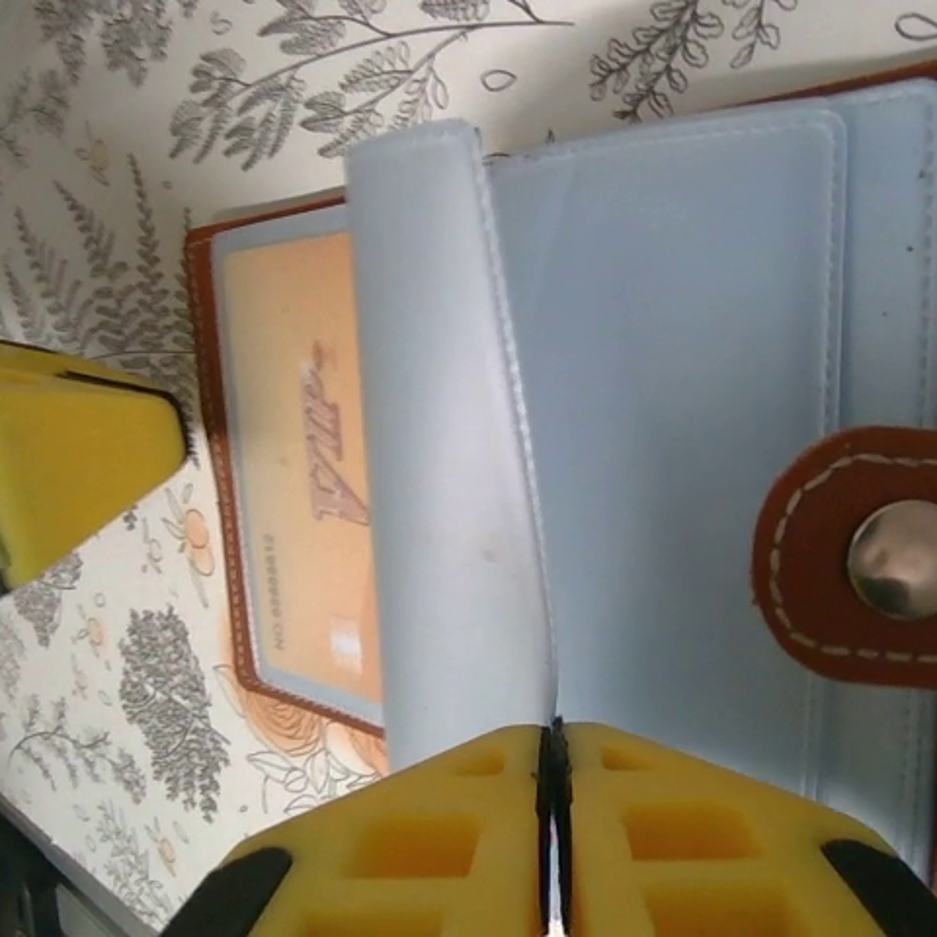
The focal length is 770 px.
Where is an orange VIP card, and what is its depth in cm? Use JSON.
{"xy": [299, 551], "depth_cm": 15.0}
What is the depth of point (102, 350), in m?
0.210
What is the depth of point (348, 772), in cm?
17.1
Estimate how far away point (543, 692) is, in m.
0.111
